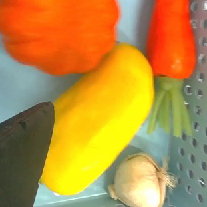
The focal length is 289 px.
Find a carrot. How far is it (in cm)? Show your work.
Location: (171, 6)
Endpoints: (150, 24), (191, 24)
Apparent size = 191 − 150 = 41 px
Real size ≈ 3.4 cm
Distance = focal length × real size ÷ apparent size = 289 × 3.4 ÷ 41 = 24.0 cm
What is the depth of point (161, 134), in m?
0.28
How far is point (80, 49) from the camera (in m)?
0.18
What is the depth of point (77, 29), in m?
0.18
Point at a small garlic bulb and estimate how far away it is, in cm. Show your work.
Location: (141, 182)
Endpoints: (117, 167), (166, 192)
Apparent size = √((166 − 117)² + (192 − 167)²) = 55 px
Real size ≈ 4.7 cm
Distance = focal length × real size ÷ apparent size = 289 × 4.7 ÷ 55 = 24.7 cm
